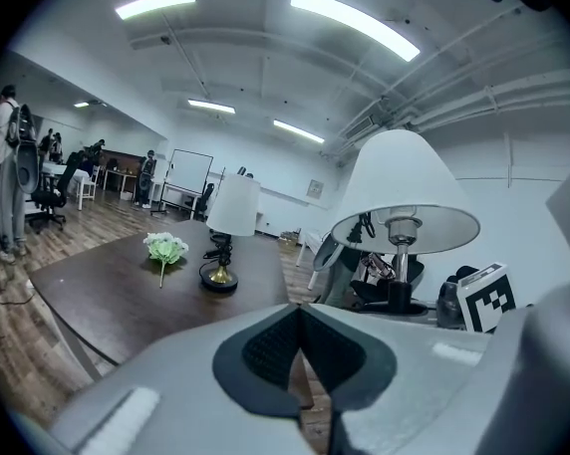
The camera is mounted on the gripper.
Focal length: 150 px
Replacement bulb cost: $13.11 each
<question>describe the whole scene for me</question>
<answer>A wide fisheye view of a large white room with a wood-look floor and long ceiling lights. Two table lamps with pale shades stand in the foreground, and a dark tabletop has an artificial-looking flower on it. People, office chairs and a whiteboard are further back.</answer>
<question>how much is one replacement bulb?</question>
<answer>One replacement bulb costs $13.11.</answer>
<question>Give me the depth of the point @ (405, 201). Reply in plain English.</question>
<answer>In camera coordinates, the point @ (405, 201) has a depth of 0.4 ft.</answer>
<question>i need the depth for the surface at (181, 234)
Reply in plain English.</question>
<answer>In this image, the depth of the surface at (181, 234) is roughly 2.6 ft.</answer>
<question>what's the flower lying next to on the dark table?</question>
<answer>It's next to a table lamp with a white shade and a dark cord wrapped around it.</answer>
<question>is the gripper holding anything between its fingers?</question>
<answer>nothing visible between the fingers</answer>
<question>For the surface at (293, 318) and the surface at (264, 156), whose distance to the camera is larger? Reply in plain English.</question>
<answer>Given the surface at (293, 318) and the surface at (264, 156), the farther one from the lens is the surface at (264, 156).</answer>
